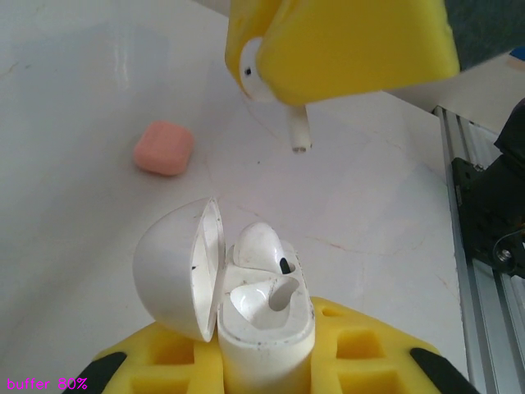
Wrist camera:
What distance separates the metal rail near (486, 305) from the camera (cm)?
~28.9 cm

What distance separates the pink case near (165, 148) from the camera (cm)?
~27.5 cm

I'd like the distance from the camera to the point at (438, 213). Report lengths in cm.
~36.8 cm

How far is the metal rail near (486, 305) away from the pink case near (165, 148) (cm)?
~31.9 cm

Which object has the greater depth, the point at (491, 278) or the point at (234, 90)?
the point at (234, 90)

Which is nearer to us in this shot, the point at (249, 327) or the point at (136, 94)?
the point at (249, 327)

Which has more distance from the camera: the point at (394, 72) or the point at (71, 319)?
the point at (71, 319)

